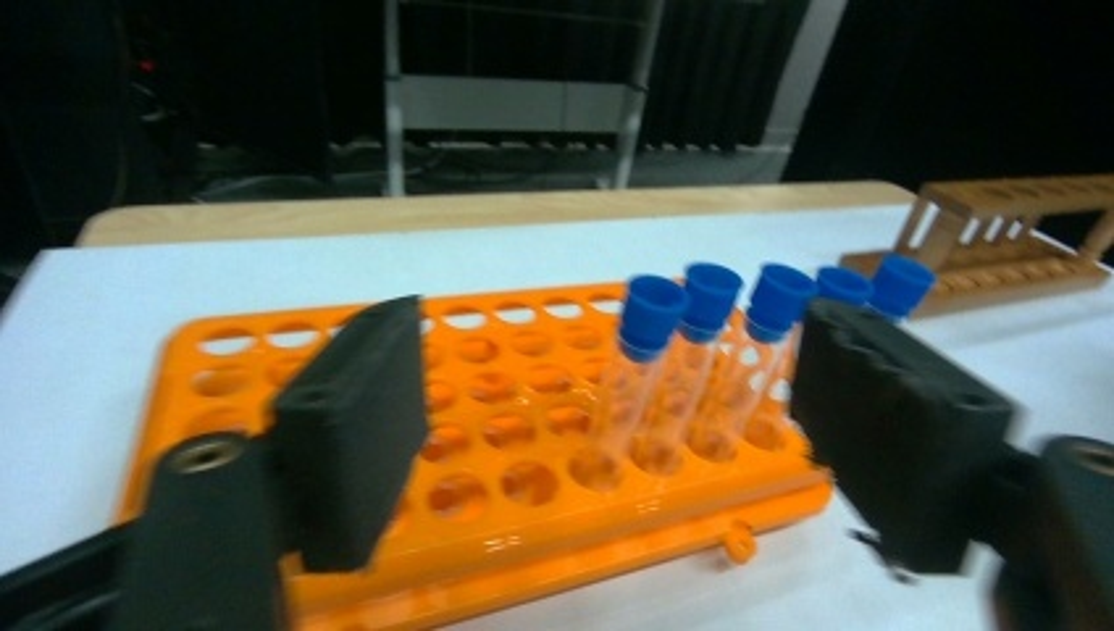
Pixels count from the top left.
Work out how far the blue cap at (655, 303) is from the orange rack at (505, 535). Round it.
3 inches

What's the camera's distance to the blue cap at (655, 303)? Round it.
6 inches

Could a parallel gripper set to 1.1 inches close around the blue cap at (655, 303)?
yes

